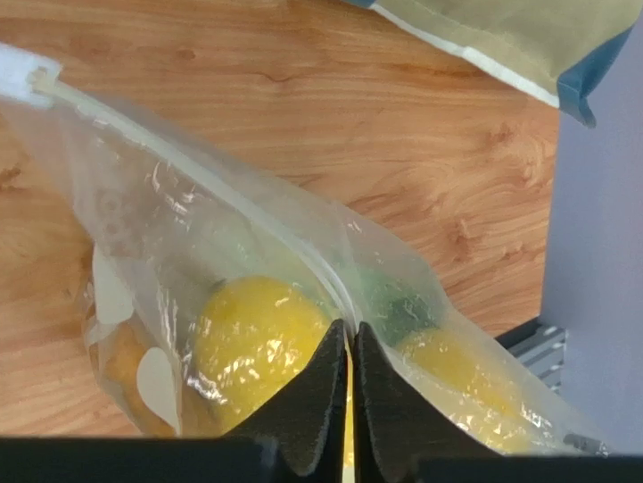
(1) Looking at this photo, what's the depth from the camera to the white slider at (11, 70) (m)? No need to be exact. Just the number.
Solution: 0.26
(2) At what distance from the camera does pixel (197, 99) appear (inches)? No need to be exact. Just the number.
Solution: 13
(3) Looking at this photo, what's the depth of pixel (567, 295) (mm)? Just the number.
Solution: 663
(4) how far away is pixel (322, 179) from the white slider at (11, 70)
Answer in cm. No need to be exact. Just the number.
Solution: 19
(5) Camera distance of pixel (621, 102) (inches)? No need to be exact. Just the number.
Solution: 23
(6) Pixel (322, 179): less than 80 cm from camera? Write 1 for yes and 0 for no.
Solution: 1
